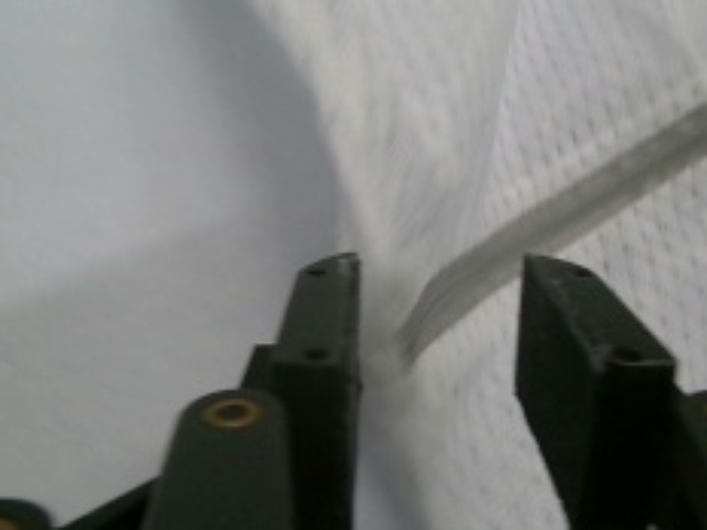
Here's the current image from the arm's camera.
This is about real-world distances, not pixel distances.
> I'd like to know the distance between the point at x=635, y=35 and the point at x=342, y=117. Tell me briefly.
Somewhere around 130 mm.
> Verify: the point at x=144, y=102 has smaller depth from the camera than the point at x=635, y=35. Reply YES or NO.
YES
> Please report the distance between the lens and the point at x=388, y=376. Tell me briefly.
Close to 134 mm.
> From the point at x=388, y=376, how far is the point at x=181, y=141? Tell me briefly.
My estimate is 63 mm.
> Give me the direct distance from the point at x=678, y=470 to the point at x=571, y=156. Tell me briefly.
Just about 136 mm.
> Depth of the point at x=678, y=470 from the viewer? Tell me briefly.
68 mm or so.
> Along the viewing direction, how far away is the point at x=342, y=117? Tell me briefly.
153 mm from the camera.
